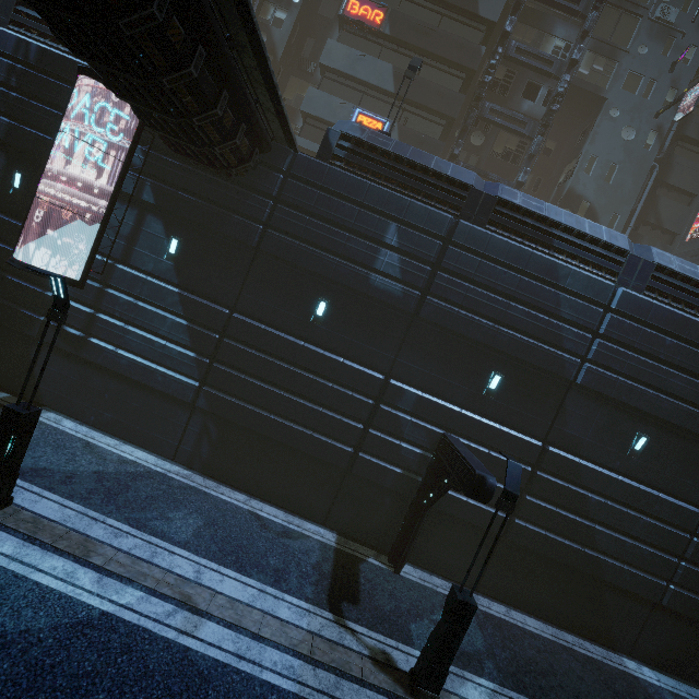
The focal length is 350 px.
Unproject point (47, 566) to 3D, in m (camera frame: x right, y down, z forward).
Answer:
(-6.28, 4.51, 7.27)

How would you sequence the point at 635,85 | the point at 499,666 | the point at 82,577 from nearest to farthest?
the point at 82,577, the point at 499,666, the point at 635,85

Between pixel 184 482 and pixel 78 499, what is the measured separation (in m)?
3.10

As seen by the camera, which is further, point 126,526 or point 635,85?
point 635,85

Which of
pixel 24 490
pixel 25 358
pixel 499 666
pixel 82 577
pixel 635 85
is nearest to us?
pixel 82 577

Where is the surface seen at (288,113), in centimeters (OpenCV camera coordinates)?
(-421, -1643, 2428)

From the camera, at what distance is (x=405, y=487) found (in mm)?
12391

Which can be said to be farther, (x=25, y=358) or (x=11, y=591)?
(x=25, y=358)

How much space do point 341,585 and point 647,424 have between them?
461 inches

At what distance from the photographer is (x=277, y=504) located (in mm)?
12766

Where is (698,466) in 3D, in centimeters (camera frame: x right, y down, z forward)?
(1227, 413, 1229)

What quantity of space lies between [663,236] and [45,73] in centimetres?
3658

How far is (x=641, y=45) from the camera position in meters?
23.4

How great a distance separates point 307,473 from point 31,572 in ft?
24.5

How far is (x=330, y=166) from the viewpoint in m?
12.0

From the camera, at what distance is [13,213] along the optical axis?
41.2 ft

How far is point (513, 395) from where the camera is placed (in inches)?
487

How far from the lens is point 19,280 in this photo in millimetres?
12508

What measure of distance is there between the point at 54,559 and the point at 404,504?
9.84m

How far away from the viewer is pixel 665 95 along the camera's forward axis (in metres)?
23.5

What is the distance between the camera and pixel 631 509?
12.4m

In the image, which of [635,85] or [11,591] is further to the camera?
[635,85]

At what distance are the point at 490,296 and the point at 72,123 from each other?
51.5ft
